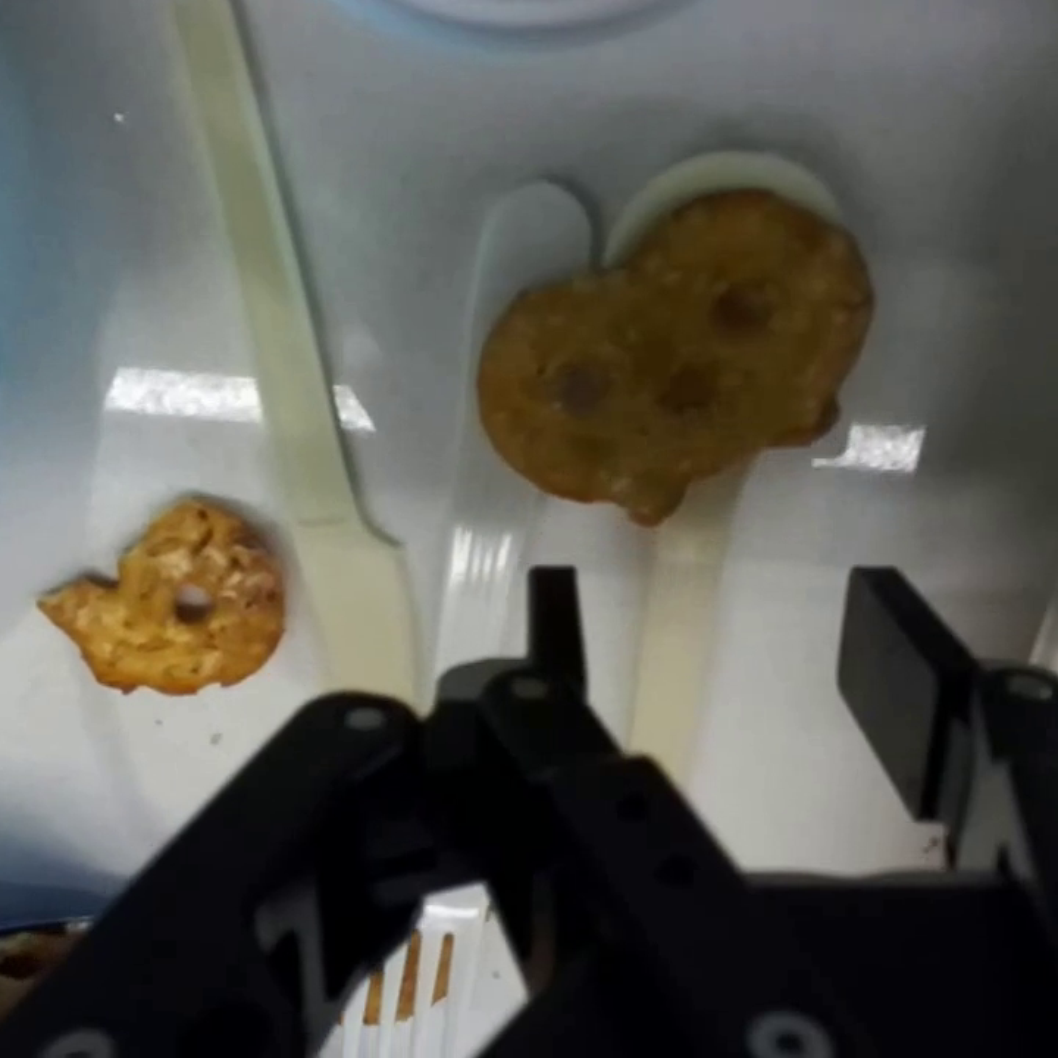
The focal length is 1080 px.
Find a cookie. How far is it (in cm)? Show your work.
Location: (162, 641)
Edges: (132, 548), (228, 685)
Apparent span = √((228 − 132)² + (685 − 548)²) = 167 px
Physical span ≈ 2.9 cm
Distance = focal length × physical span ÷ apparent span = 1080 × 2.9 ÷ 167 = 18.8 cm
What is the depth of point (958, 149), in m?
0.16
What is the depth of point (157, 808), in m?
0.21
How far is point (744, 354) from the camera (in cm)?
16.4
